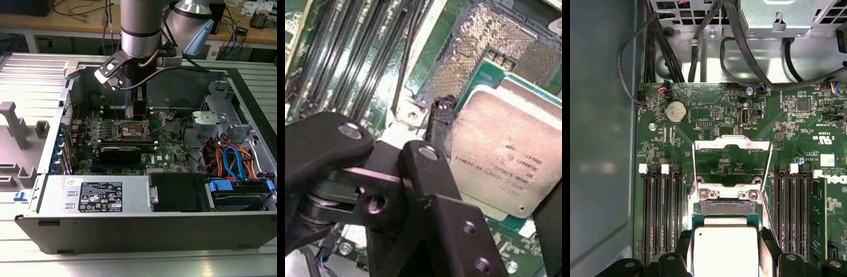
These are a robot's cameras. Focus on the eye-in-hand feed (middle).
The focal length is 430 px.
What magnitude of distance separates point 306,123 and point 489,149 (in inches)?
2.54

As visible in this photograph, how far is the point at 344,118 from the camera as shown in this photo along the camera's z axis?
11.5cm

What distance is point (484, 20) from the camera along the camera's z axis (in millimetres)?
189

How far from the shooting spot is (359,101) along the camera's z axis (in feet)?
0.695

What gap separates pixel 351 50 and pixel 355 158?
0.106 meters

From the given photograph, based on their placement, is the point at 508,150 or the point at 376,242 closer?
the point at 376,242

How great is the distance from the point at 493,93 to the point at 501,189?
0.117ft

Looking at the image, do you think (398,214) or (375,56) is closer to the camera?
(398,214)

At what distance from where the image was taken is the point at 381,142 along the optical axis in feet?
0.404

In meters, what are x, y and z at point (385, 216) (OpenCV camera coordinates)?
(-0.009, 0.020, 0.110)

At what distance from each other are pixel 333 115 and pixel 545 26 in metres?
0.114

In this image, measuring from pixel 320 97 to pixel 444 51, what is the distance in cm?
6.2

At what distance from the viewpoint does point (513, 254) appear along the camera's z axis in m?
0.251

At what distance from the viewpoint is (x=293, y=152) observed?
93mm

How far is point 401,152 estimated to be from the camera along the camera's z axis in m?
0.118

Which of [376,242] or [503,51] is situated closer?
[376,242]

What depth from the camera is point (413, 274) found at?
92 millimetres

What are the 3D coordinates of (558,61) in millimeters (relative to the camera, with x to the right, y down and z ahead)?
(61, -35, 193)

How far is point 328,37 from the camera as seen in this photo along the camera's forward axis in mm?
198

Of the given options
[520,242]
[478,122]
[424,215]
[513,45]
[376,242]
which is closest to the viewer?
[424,215]

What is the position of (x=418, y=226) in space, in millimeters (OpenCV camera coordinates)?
(-1, 19, 92)

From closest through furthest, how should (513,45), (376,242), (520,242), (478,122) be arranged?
(376,242)
(478,122)
(513,45)
(520,242)
